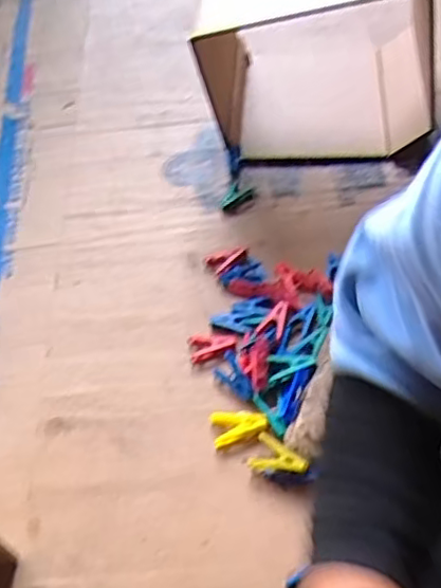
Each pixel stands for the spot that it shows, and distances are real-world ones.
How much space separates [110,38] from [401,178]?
1.841 feet

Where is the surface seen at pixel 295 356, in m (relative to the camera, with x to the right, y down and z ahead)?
(0.078, 0.066, 0.692)

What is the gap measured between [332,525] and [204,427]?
1.174 feet

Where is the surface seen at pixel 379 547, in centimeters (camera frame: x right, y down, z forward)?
(7.4, 11.9, 30.9)

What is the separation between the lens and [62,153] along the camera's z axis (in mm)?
949

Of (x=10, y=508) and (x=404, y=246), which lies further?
(x=10, y=508)

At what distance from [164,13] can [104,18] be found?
109 millimetres

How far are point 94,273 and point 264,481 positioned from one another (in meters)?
0.336

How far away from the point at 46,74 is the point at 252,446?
0.732m

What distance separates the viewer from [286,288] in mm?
769

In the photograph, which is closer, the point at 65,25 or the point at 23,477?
the point at 23,477

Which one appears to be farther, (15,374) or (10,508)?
(15,374)

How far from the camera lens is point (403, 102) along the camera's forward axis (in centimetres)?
107.5

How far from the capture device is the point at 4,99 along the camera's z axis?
3.430ft

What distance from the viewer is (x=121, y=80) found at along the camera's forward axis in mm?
1031

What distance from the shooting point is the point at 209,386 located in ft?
2.312

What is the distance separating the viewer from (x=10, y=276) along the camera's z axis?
32.15 inches

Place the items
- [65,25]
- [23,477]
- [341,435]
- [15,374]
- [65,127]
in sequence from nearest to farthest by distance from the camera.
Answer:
[341,435] → [23,477] → [15,374] → [65,127] → [65,25]

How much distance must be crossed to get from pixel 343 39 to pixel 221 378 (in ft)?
2.097

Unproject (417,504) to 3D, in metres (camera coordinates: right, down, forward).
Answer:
(0.093, 0.100, 0.314)

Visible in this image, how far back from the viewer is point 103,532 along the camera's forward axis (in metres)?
0.608

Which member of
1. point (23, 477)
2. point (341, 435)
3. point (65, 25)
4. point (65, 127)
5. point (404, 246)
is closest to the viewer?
point (404, 246)

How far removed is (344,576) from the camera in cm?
30.0
